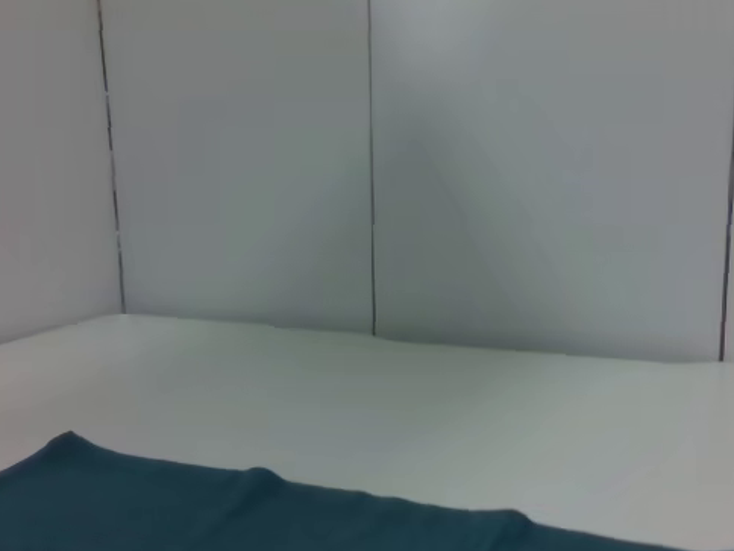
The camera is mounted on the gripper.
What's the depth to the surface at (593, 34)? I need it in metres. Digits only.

0.962

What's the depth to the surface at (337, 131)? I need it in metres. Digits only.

1.109

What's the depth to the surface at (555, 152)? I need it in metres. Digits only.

1.002

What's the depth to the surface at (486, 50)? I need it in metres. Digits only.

1.012

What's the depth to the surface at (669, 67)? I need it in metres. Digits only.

0.937

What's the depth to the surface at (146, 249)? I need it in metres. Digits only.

1.264

